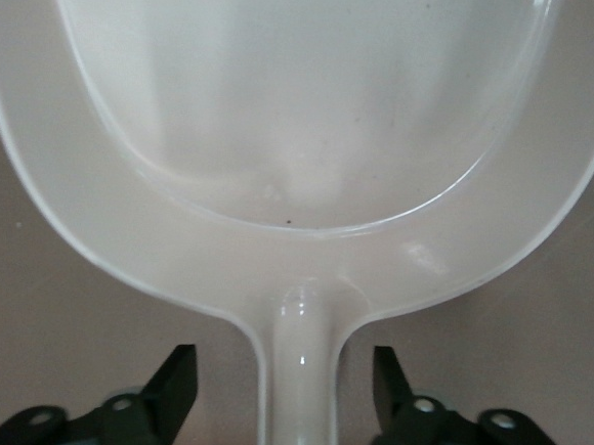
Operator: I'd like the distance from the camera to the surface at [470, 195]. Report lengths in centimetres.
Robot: 17.9 cm from the camera.
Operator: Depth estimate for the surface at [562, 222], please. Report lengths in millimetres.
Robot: Roughly 188 mm.
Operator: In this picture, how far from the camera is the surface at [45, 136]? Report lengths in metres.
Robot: It's about 0.152 m away.
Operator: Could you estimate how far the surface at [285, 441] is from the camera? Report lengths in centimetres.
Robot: 15.2 cm or so.
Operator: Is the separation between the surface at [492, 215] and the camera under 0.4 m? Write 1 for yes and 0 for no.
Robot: 1
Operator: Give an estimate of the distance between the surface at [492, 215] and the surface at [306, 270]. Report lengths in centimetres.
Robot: ~8.5 cm
